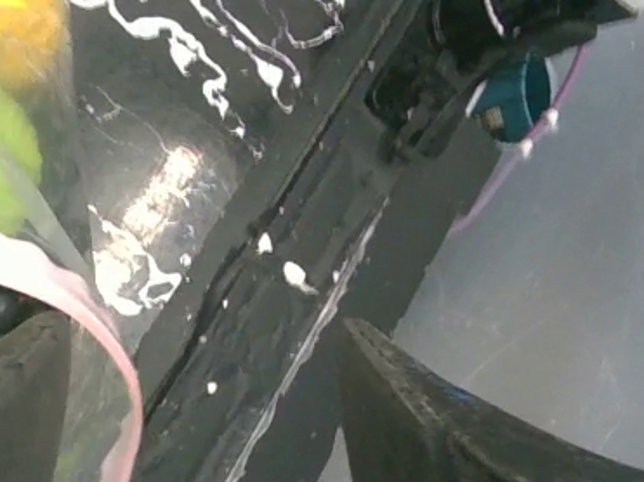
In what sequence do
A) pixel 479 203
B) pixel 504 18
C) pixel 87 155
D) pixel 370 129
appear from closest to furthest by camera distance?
pixel 87 155 < pixel 504 18 < pixel 370 129 < pixel 479 203

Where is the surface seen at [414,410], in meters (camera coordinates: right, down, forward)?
(0.011, 0.021, 0.096)

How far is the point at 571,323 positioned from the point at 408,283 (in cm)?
16.1

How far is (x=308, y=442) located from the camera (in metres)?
0.49

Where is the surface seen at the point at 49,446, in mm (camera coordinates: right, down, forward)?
(-47, 36, 125)

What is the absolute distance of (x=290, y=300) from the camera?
491 mm

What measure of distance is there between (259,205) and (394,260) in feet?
0.36

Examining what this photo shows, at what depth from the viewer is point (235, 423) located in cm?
46.5

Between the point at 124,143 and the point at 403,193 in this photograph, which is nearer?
the point at 124,143

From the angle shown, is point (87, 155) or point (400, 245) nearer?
point (87, 155)

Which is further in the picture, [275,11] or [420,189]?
[420,189]

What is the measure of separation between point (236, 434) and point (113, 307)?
11.2 cm

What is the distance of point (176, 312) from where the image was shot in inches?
17.71

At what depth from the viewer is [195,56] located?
465 millimetres

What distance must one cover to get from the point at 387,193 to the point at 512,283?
129 millimetres

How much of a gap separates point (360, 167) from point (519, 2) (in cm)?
14.2

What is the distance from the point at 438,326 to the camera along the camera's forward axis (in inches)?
21.69

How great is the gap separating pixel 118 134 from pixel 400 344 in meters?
0.24

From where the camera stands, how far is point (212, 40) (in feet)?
1.55

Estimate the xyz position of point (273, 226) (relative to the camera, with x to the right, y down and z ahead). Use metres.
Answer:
(-0.033, -0.010, 0.488)

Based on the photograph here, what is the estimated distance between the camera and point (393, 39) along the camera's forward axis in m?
0.55

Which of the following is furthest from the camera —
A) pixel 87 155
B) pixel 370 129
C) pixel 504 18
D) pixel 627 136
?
pixel 627 136

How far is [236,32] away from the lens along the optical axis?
0.48m
